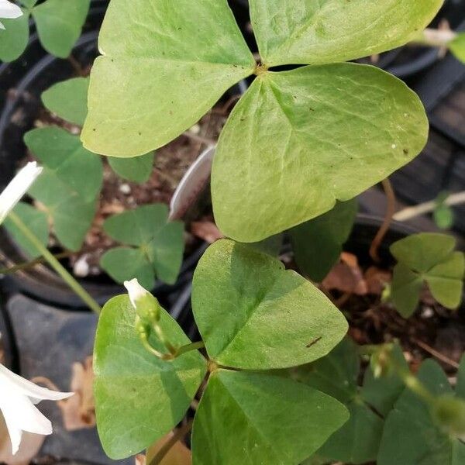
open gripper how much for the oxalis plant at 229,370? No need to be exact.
2 inches wide.
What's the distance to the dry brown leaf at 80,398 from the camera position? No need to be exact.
The camera is 10 inches from the dry brown leaf at 80,398.
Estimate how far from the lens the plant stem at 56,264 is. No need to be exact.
Roughly 8 inches.
